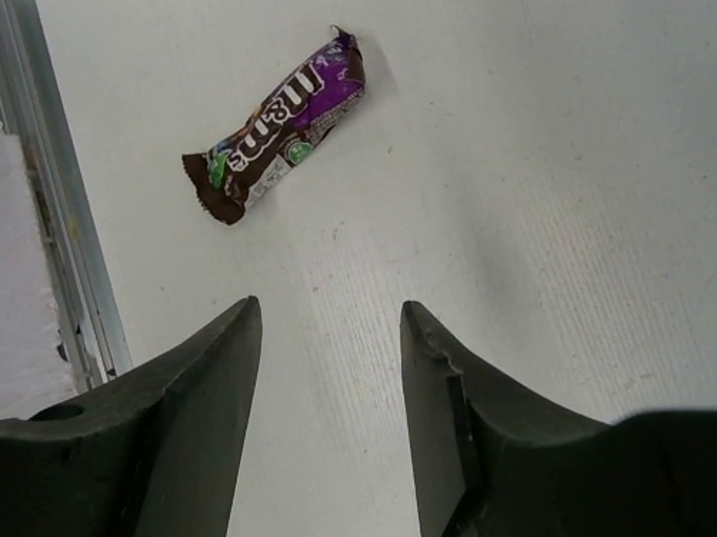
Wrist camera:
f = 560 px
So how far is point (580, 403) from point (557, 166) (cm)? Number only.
12.2

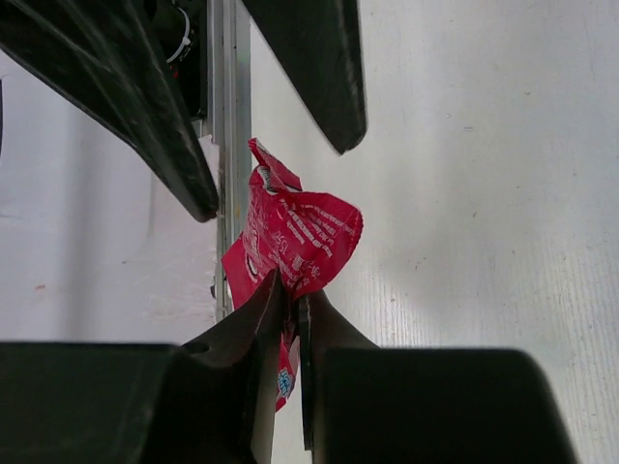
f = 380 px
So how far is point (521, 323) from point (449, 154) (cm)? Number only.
13.4

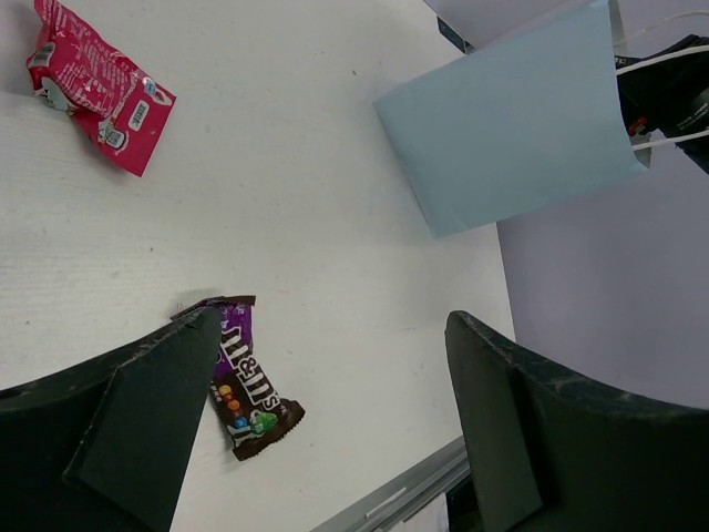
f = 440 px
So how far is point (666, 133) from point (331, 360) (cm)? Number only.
43.0

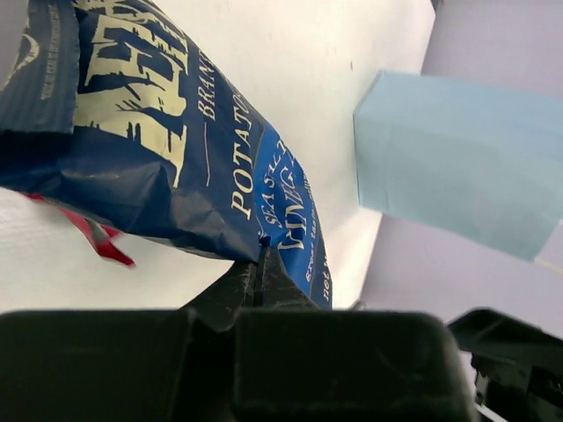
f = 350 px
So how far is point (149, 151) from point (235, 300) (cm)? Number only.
4.3

